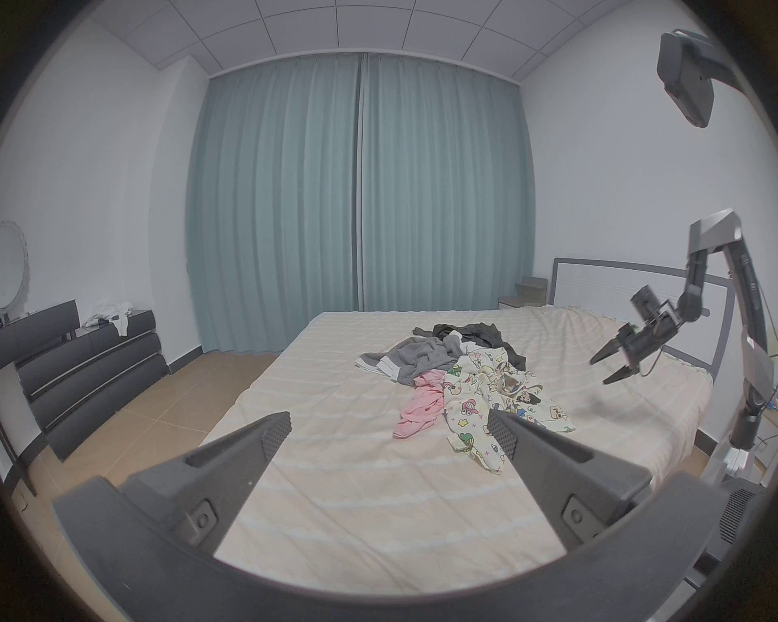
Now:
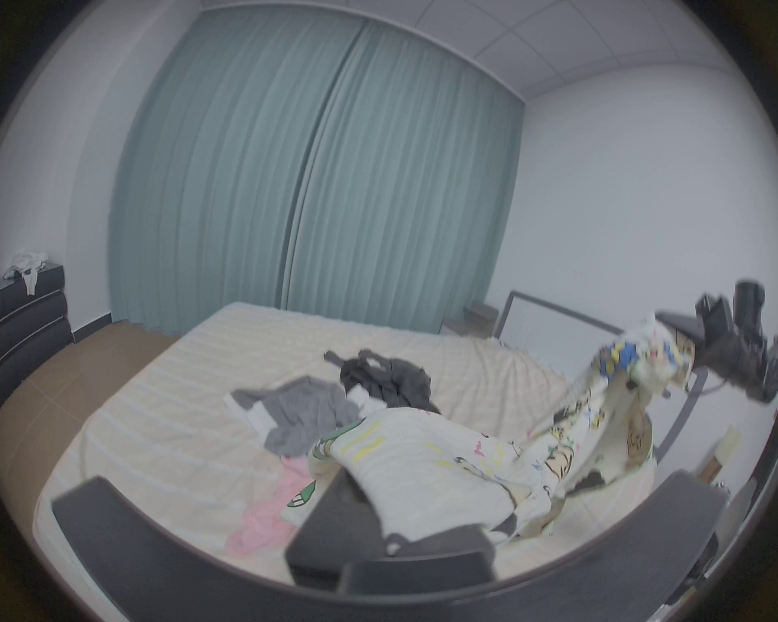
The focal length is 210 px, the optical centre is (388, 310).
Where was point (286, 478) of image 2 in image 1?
[420, 391]
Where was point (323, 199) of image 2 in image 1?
[375, 216]
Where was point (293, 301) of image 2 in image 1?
[368, 305]
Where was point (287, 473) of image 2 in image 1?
[420, 389]
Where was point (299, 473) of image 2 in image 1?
[430, 385]
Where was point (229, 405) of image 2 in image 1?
[361, 365]
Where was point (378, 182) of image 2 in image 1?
[416, 191]
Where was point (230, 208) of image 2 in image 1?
[301, 239]
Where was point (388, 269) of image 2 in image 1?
[442, 262]
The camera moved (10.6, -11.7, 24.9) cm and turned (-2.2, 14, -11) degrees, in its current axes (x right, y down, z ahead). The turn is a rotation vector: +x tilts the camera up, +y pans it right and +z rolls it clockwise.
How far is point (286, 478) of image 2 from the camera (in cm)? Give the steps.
Match in image 1: (420, 391)
Lens distortion: too large to triangulate
Depth by eye ≈ 30.6 cm
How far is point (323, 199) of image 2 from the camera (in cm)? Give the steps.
Match in image 1: (375, 216)
Lens distortion: too large to triangulate
Depth by eye ≈ 125.6 cm
